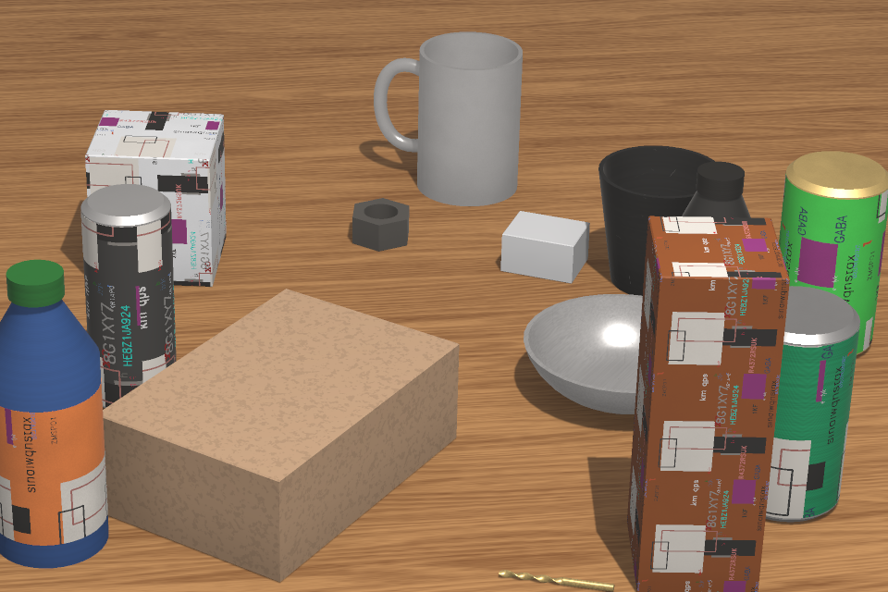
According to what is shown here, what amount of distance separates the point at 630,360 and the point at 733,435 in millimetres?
273

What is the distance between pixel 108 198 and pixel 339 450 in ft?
0.730

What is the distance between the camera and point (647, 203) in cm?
155.5

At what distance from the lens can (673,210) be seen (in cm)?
155.7

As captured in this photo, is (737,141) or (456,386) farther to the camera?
(737,141)

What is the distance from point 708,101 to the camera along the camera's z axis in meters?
1.904

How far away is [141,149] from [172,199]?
39 millimetres

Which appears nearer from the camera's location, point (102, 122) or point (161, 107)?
point (102, 122)

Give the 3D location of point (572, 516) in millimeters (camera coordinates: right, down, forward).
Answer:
(73, 126, 1360)

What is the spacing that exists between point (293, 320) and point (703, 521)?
0.294 metres

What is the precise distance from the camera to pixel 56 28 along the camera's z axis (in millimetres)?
2012

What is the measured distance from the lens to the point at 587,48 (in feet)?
6.558

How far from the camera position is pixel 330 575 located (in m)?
1.302

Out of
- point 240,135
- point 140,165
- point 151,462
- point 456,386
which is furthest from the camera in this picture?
point 240,135

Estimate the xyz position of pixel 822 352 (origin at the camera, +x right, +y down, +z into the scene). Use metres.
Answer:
(0.208, 0.031, 1.305)

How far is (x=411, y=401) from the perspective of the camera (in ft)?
4.495

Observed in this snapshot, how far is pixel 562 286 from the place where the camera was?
63.52 inches
